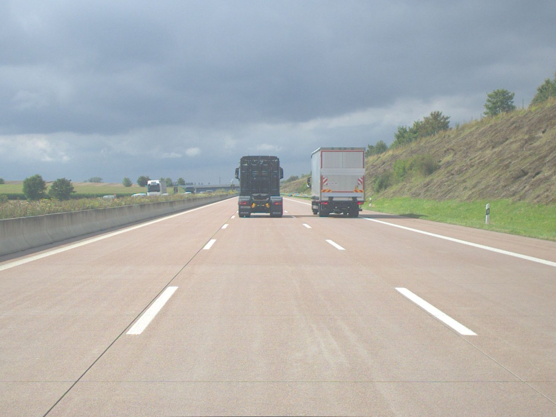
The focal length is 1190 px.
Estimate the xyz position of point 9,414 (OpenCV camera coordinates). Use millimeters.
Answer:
(-1819, 1384, 8037)

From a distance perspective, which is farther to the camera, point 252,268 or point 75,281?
point 252,268

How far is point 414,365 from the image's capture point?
10.3 m

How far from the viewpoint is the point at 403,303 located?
632 inches

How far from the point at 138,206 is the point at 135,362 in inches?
1817

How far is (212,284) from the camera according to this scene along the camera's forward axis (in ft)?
61.6

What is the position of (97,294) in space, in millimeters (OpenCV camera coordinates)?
(-2601, 1234, 17102)

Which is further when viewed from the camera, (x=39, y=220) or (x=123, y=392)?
(x=39, y=220)

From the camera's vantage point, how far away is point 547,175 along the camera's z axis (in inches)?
2667

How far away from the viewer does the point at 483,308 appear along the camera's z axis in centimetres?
1544

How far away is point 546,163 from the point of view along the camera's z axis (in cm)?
7266

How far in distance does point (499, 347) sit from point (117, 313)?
4991 millimetres

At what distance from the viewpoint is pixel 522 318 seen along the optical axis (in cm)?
1433

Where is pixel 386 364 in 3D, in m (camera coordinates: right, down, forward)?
(0.95, 1.36, 10.49)

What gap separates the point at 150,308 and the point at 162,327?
206cm

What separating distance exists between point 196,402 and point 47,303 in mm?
7692

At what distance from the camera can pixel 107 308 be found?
15.1 metres

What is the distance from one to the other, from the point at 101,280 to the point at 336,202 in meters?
47.1

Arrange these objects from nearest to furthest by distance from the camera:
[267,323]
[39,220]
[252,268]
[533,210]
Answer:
[267,323]
[252,268]
[39,220]
[533,210]

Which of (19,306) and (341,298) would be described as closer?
(19,306)

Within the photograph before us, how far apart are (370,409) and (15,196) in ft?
85.8

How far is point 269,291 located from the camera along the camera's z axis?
58.1 feet

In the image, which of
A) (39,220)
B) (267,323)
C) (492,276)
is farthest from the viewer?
(39,220)
